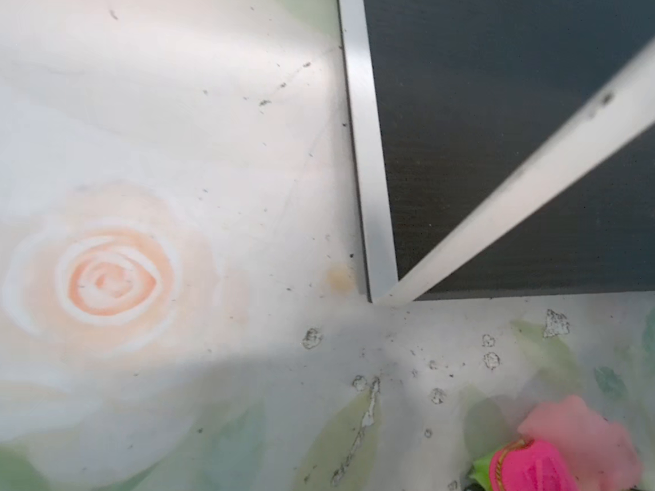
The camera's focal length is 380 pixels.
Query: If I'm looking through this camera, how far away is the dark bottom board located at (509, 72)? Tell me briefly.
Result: I'd say 202 millimetres.
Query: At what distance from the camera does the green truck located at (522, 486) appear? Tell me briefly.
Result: 117 millimetres.
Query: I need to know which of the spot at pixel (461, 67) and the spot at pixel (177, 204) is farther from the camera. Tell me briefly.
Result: the spot at pixel (461, 67)
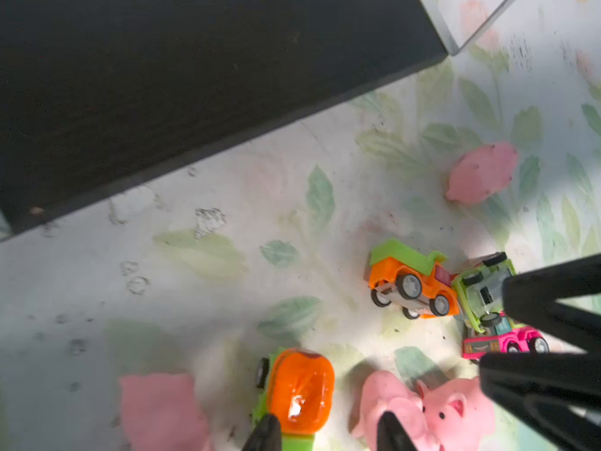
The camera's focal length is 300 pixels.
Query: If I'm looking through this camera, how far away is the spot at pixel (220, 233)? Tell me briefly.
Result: I'd say 154 millimetres.
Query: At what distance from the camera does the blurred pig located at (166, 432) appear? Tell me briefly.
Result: 108 millimetres.
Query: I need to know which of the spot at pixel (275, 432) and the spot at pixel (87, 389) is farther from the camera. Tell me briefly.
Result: the spot at pixel (87, 389)
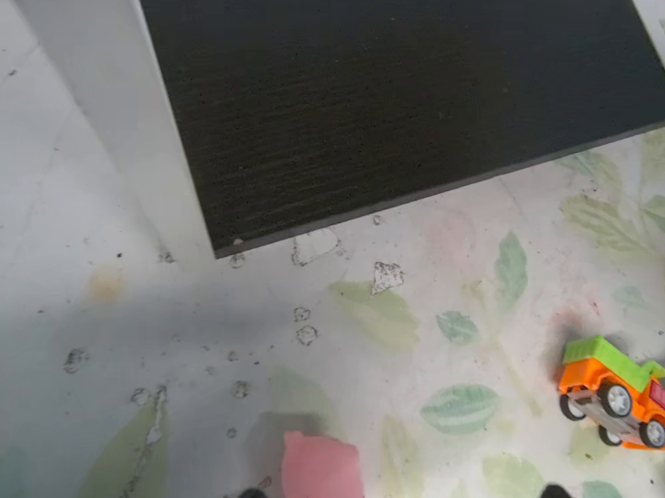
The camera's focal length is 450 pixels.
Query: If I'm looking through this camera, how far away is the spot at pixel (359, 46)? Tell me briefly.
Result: I'd say 209 millimetres.
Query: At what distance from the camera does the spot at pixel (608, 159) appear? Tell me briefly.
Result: 230 millimetres.
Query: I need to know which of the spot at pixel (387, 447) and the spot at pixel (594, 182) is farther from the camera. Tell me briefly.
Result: the spot at pixel (594, 182)
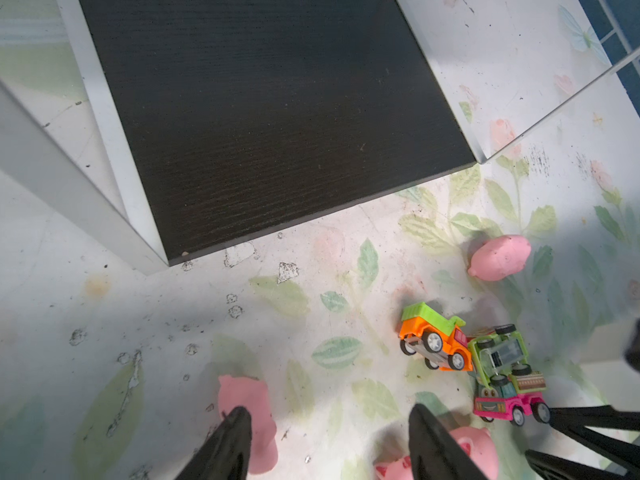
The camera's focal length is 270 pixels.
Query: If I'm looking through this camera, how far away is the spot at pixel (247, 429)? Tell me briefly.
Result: I'd say 83 millimetres.
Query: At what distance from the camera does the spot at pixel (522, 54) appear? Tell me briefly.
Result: 349 millimetres.
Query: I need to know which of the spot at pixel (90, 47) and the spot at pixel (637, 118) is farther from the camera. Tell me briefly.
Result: the spot at pixel (637, 118)
